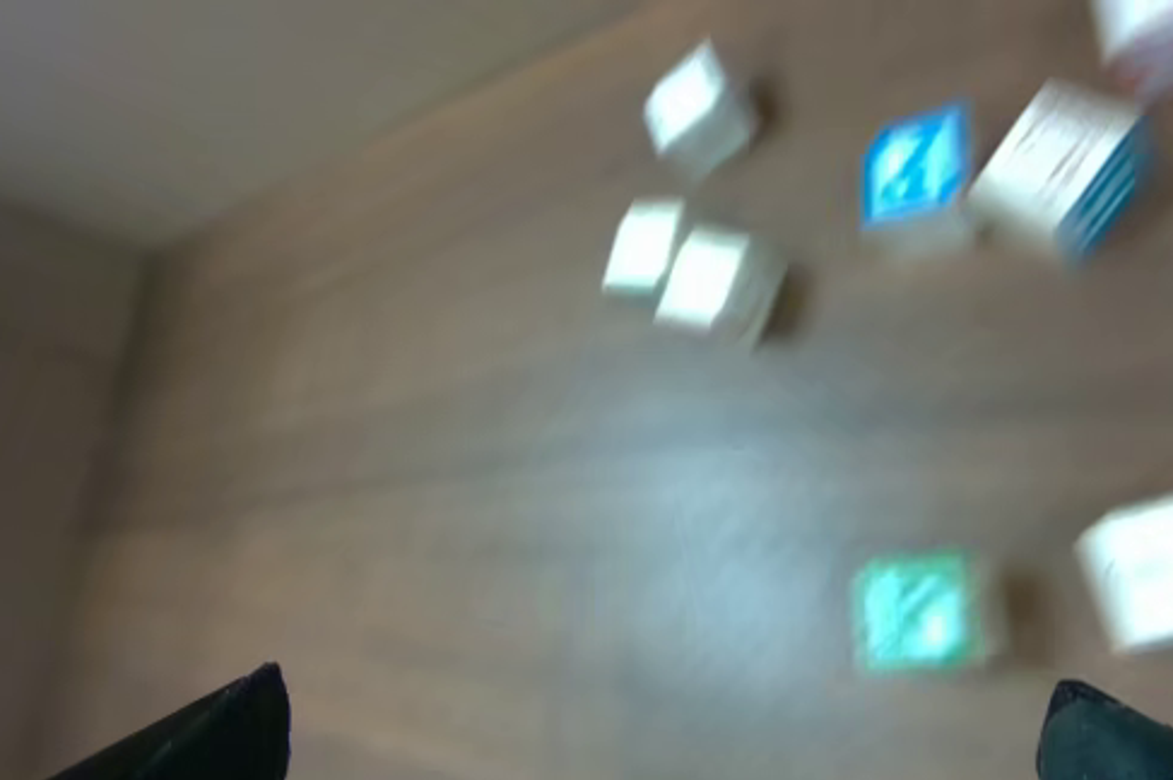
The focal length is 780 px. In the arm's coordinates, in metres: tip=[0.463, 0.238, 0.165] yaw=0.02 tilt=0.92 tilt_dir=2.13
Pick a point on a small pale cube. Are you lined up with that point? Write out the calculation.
Small pale cube: pixel (1053, 188)
Where the gripper would land if it went straight down: (992, 702)
Gap right in the picture: about 0.042 m
Gap up in the picture: about 0.139 m
Picture right, in the arm's axes = (cos(yaw), sin(yaw)) = (cos(0.02), sin(0.02)) = (1.000, 0.020)
Picture up, in the arm's axes = (-sin(yaw), cos(yaw)) = (-0.020, 1.000)
Move = gap right * picture right + gap up * picture up = 0.042 * (1.000, 0.020) + 0.139 * (-0.020, 1.000) = (0.039, 0.140) m
New position = tip + move = (0.463, 0.238) + (0.039, 0.140) = (0.502, 0.378) m
Length of the move = sqrt(0.039^2 + 0.140^2) = 0.145 m
Lined up (within 0.02 m)? 0.145 >= 0.02, so no
